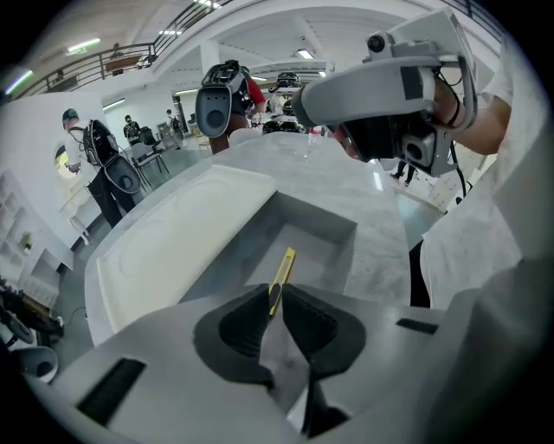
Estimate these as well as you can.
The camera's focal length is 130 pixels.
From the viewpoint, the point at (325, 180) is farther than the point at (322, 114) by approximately 275 millimetres.
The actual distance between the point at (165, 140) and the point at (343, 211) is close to 5289 millimetres.
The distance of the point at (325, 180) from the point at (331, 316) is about 336 millimetres.
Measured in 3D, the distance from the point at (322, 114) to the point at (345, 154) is 548 millimetres.
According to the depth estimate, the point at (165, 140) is 3025 millimetres from the camera.
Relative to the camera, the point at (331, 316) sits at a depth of 53 millimetres.
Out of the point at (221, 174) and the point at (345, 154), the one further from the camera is the point at (345, 154).
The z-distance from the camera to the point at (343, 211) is 251 millimetres.
